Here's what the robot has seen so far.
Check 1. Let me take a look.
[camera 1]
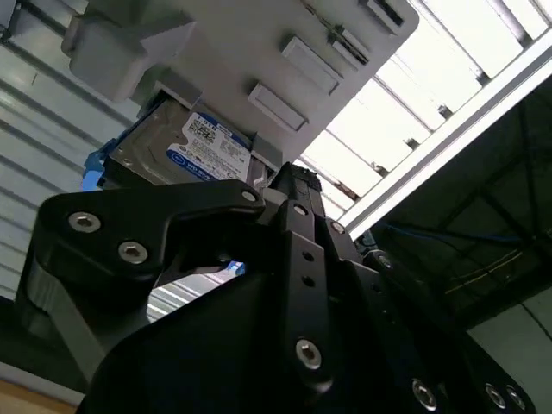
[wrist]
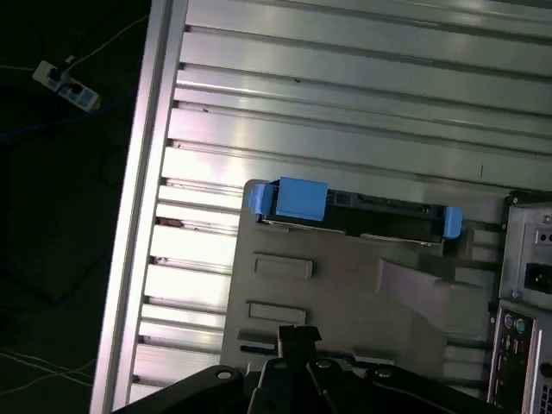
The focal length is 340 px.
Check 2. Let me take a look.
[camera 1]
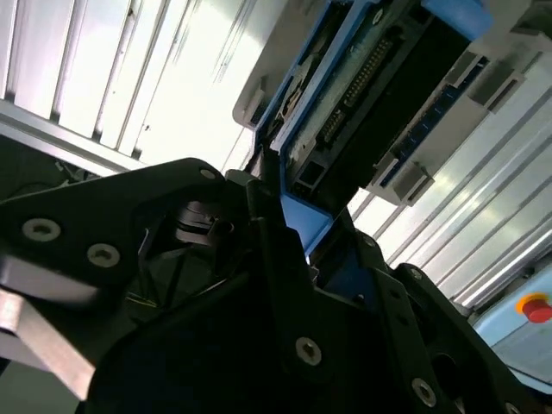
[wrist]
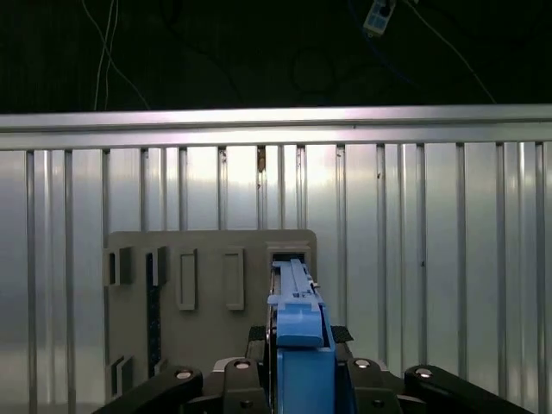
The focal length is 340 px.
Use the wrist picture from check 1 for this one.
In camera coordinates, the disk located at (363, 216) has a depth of 19 centimeters.
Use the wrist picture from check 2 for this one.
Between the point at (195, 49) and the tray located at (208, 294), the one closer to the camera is the tray located at (208, 294).
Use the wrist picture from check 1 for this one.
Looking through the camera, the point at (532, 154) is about 35 centimeters away.
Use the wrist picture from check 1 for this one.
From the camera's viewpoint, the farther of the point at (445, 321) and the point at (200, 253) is the point at (200, 253).
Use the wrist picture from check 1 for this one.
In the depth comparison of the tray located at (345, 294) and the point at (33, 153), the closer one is the tray located at (345, 294).
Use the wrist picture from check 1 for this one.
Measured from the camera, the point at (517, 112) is 35 centimeters away.
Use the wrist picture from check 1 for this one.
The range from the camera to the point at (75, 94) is 114 centimeters.
